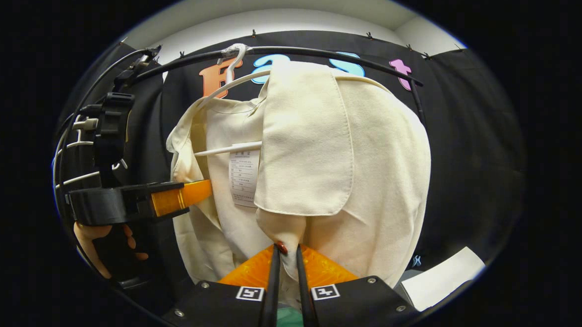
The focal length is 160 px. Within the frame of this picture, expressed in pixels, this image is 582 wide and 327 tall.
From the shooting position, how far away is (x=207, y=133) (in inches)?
10.57

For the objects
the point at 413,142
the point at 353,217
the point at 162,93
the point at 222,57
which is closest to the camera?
the point at 413,142

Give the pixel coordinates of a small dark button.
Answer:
(280, 247)

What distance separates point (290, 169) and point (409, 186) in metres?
0.102

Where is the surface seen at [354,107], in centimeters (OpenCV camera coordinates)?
(5.9, -6.0, 13.1)

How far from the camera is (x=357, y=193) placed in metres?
0.130

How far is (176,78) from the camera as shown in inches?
29.14

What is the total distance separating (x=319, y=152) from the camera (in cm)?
13.1

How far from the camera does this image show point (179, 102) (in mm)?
781

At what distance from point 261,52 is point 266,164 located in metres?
0.263

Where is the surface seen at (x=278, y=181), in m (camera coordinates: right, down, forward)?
(-0.010, 0.017, 0.130)

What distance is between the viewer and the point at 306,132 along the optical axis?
5.17 inches

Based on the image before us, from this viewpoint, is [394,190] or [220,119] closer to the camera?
[394,190]

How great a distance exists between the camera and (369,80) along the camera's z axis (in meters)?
0.119

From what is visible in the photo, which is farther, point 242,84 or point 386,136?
point 242,84

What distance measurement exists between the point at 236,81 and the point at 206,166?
0.616 feet

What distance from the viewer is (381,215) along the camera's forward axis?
11.4 cm
